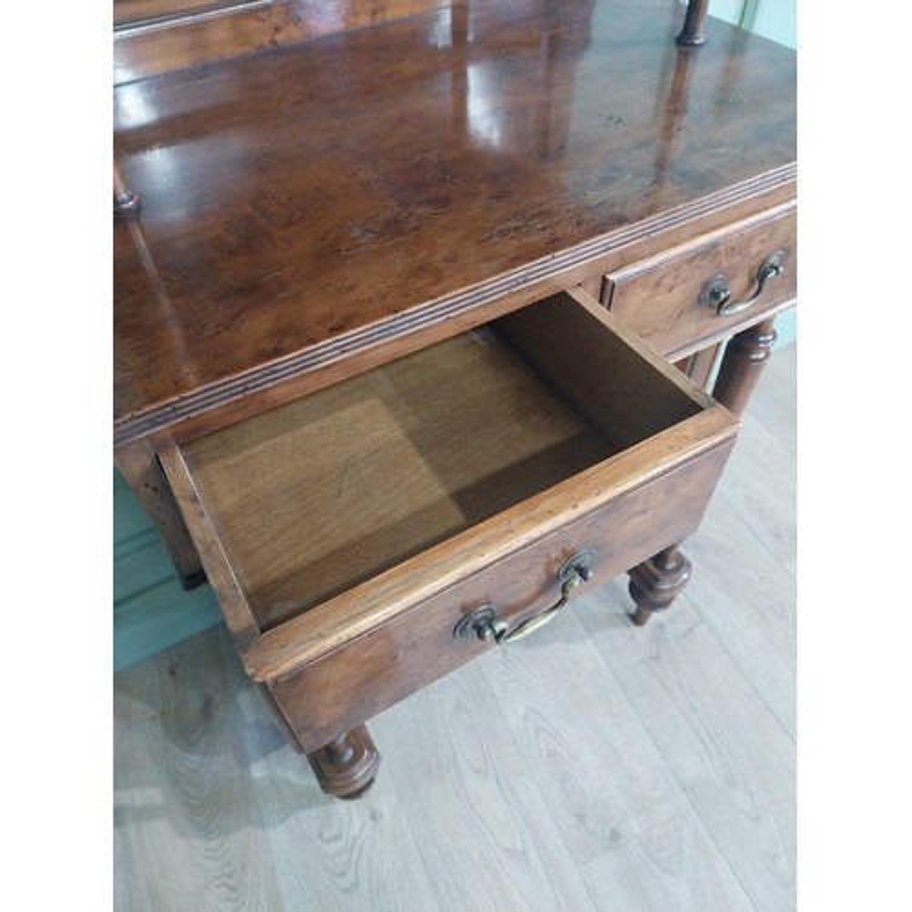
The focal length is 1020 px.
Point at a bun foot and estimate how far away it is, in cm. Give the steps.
Pixel: (657, 582)
Endpoints: (633, 622), (679, 551)
Size in pixels = sqrt((679 - 633)**2 + (622 - 551)**2) = 85 px
Physical size ~ 8.0 cm
Depth = focal length * physical size / size in pixels = 1020 * 8.0 / 85 = 96.0 cm
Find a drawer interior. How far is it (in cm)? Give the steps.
Pixel: (420, 453)
Endpoints: (216, 533), (639, 362)
Size in pixels = sqrt((639 - 216)**2 + (533 - 362)**2) = 456 px
Physical size ~ 35.2 cm
Depth = focal length * physical size / size in pixels = 1020 * 35.2 / 456 = 78.7 cm
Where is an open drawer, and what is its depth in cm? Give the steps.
Pixel: (440, 504)
Endpoints: (221, 602), (697, 389)
Size in pixels = sqrt((697 - 221)**2 + (602 - 389)**2) = 521 px
Physical size ~ 37.9 cm
Depth = focal length * physical size / size in pixels = 1020 * 37.9 / 521 = 74.2 cm
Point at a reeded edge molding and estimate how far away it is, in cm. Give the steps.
Pixel: (431, 310)
Endpoints: (114, 436), (792, 168)
Size in pixels = sqrt((792 - 114)**2 + (436 - 168)**2) = 729 px
Physical size ~ 48.1 cm
Depth = focal length * physical size / size in pixels = 1020 * 48.1 / 729 = 67.3 cm
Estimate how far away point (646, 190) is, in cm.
75.0
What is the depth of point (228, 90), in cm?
85.8
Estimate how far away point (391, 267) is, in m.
0.696
